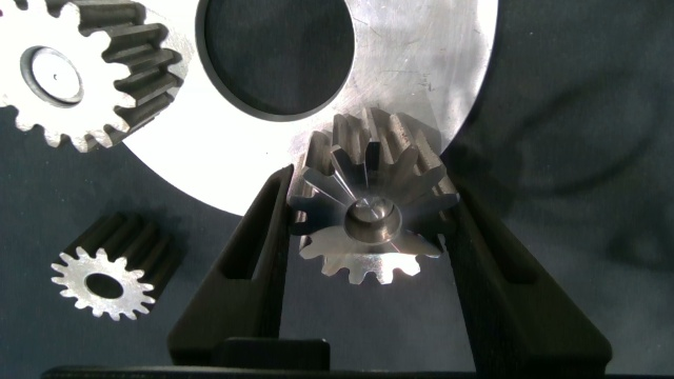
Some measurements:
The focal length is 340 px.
The way the round silver plate located at <214, 147> must go, vertically in the frame, to land at the smaller gear located at <116, 279> is down.
The vertical direction in the picture that takes the larger gear located at <373, 185> to the smaller gear located at <116, 279> is down.
toward the smaller gear located at <116, 279>, the camera-relative depth direction for the larger gear located at <373, 185>: farther
